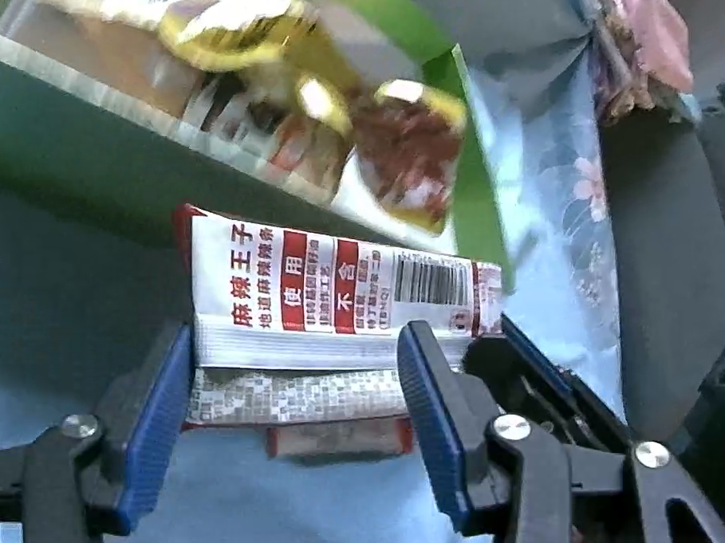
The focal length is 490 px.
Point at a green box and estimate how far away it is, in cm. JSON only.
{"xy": [31, 124], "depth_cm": 12.2}
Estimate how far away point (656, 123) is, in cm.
81.3
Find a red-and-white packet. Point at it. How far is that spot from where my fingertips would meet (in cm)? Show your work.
Where the fingertips would meet: at (305, 336), depth: about 13.1 cm
Red-and-white packet: at (279, 297), depth: about 12.6 cm
Ahead = object depth - fingertip depth = 12.6 - 13.1 = -0.5 cm
Right of the fingertips: about -0.7 cm
Down from the fingertips: about -1.2 cm
Total distance = sqrt(ahead^2 + right^2 + down^2) = sqrt((-0.5)^2 + (-0.7)^2 + (-1.2)^2) = 1.5 cm
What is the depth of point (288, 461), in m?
0.190
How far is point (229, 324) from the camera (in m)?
0.117
